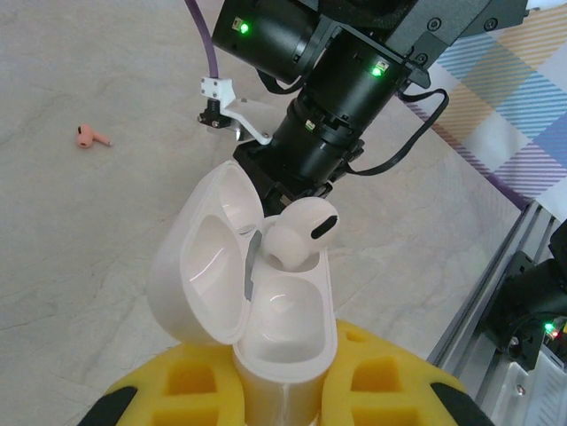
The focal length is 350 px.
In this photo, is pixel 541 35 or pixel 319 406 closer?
pixel 319 406

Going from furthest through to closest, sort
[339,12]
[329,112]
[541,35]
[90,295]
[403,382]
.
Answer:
[541,35] → [90,295] → [329,112] → [339,12] → [403,382]

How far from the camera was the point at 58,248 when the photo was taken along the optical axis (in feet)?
0.876

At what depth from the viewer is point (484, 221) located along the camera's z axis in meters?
0.548

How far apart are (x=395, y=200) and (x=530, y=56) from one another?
15.71 inches

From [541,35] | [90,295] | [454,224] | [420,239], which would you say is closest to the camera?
[90,295]

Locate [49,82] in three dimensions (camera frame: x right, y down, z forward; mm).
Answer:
(-242, -138, 363)

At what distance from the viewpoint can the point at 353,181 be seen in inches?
18.55

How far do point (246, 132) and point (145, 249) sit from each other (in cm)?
13.3

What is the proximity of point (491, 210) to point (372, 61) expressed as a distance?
1.594 ft

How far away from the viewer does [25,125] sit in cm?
32.0

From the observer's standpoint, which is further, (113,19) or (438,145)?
(438,145)

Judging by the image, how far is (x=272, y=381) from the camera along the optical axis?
0.199 ft

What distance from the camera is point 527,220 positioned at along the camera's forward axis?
0.609m

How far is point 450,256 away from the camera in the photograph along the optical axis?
18.01 inches

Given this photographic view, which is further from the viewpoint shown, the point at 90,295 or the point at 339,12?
the point at 90,295

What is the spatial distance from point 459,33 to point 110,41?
431 mm

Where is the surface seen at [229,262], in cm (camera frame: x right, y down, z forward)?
(-1.1, 1.1, 7.8)

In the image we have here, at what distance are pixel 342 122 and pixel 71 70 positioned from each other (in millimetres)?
329

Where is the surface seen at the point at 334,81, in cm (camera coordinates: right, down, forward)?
(3.6, -8.6, 22.4)

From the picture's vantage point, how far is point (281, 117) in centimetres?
30.8

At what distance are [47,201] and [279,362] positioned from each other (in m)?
0.294

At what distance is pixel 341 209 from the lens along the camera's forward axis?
0.427 metres
